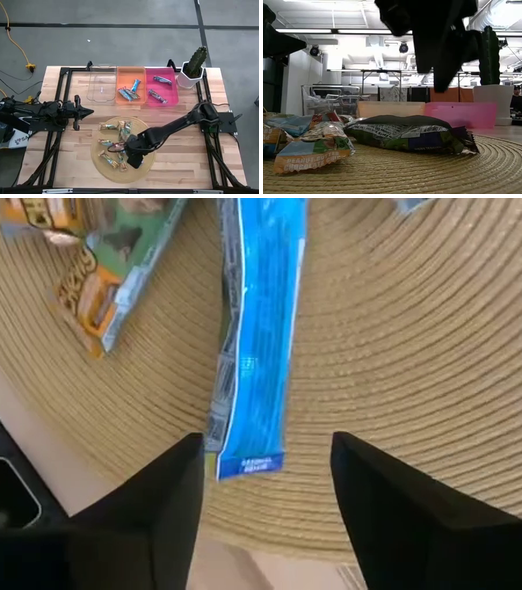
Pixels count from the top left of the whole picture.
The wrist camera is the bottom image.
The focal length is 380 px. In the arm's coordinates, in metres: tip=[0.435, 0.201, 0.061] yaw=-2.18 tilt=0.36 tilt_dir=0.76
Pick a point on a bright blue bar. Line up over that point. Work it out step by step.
Bright blue bar: pixel (258, 312)
Where the gripper would land: (307, 384)
Gap right in the image: about -0.015 m
Gap up in the image: about 0.034 m
Image right, in the arm's axes = (cos(yaw), sin(yaw)) = (cos(-2.18), sin(-2.18)) = (-0.572, -0.820)
Image up, in the arm's axes = (-sin(yaw), cos(yaw)) = (0.820, -0.572)
Move = gap right * image right + gap up * image up = -0.015 * (-0.572, -0.820) + 0.034 * (0.820, -0.572) = (0.036, -0.007) m
Goal = tip + move = (0.435, 0.201) + (0.036, -0.007) = (0.471, 0.194) m
Distance to move = sqrt(0.036^2 + (-0.007)^2) = 0.037 m
Lined up already (within 0.02 m)? 0.037 >= 0.02, so no
